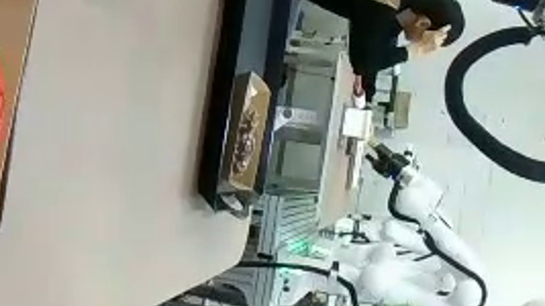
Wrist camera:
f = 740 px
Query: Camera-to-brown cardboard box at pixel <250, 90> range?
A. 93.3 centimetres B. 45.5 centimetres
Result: A
